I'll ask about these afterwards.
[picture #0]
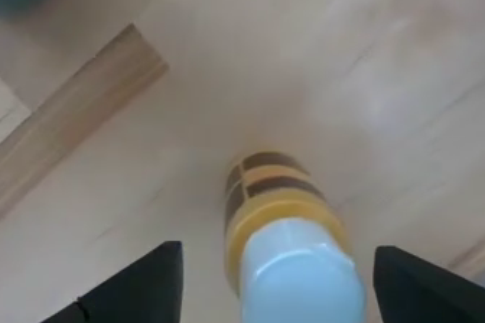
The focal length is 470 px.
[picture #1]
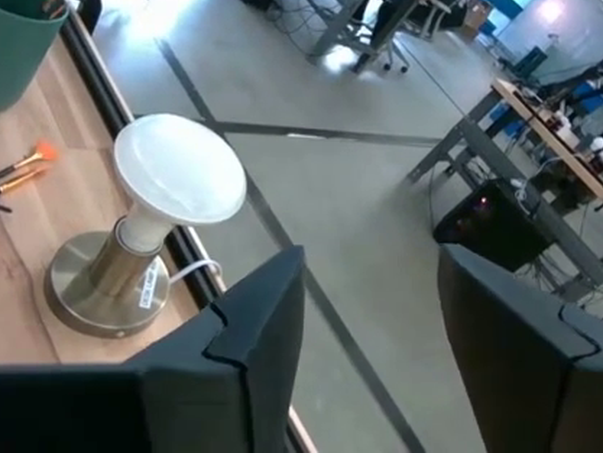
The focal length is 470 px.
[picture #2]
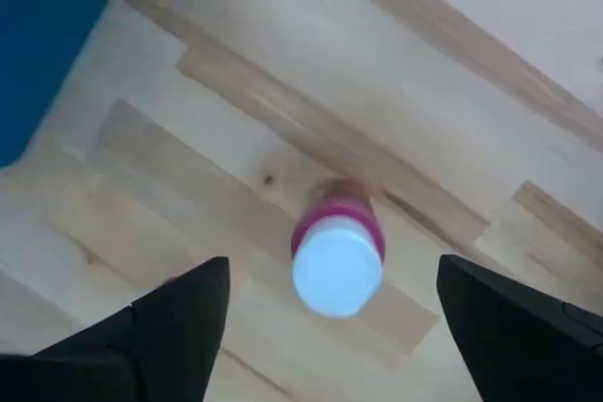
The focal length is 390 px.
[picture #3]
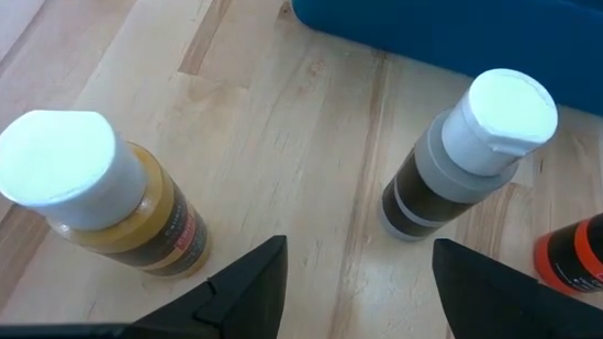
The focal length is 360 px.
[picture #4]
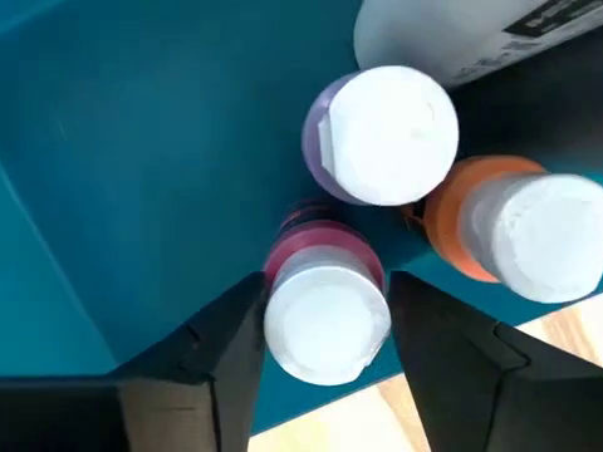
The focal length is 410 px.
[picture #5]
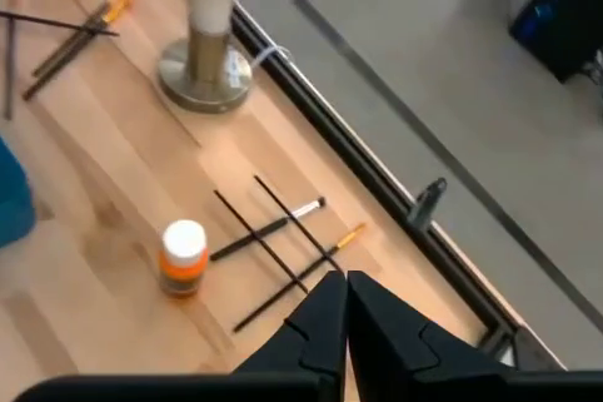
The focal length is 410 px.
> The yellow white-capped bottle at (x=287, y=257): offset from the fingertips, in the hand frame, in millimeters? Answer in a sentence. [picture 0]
That's 0 millimeters to the right, 8 millimeters up and 12 millimeters back.
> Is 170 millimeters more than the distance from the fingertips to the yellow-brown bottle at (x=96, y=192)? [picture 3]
Yes.
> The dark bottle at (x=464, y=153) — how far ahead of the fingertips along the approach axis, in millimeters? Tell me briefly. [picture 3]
10 millimeters from the fingertips.
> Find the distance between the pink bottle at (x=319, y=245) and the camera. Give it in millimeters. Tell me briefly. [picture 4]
Looks like 102 millimeters.
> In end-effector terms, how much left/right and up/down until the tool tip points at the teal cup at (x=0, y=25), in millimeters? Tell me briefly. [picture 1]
I'd say 291 millimeters to the left and 47 millimeters up.
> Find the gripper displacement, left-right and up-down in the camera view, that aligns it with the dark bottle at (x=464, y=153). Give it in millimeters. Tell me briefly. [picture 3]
About 31 millimeters to the right and 28 millimeters up.
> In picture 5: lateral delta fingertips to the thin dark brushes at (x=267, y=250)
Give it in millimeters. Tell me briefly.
55 millimeters to the left, more or less.
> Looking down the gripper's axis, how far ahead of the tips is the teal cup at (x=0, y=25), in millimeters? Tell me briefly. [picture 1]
314 millimeters ahead.
